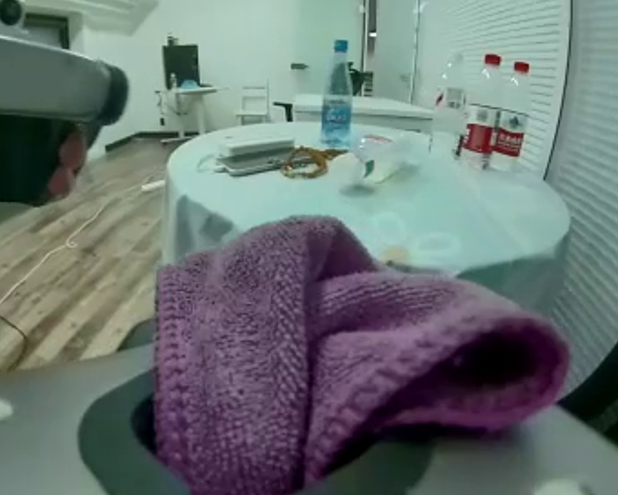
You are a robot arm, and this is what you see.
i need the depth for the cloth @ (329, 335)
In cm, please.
The cloth @ (329, 335) is at a depth of 8.4 centimetres.
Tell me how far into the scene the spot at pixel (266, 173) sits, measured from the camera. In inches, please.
From the viewpoint of this photo, the spot at pixel (266, 173) is 16.3 inches away.
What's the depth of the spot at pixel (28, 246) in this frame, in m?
Seen from the camera, the spot at pixel (28, 246) lies at a depth of 1.223 metres.
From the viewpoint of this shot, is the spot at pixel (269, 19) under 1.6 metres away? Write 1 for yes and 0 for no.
0
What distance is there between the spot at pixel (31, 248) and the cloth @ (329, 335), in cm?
The distance of the spot at pixel (31, 248) from the cloth @ (329, 335) is about 205.9 centimetres.
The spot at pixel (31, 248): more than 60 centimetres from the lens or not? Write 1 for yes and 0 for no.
1
